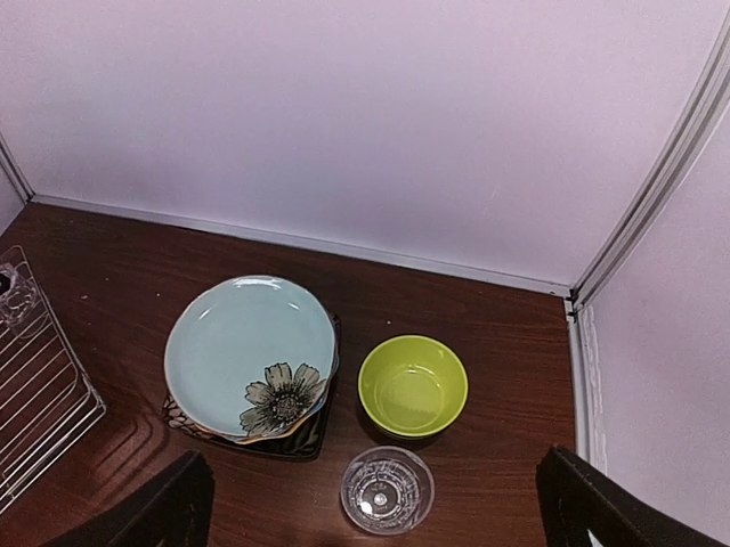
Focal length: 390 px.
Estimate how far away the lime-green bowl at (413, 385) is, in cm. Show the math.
True span ≈ 11.4 cm
Edges: (357, 387), (468, 387)
Apparent span = 468 - 357 = 111 px
Distance from the camera = focal length * true span / apparent span = 390 * 11.4 / 111 = 40.1 cm
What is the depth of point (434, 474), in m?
0.391
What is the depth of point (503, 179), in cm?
46.7
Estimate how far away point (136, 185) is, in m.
0.586
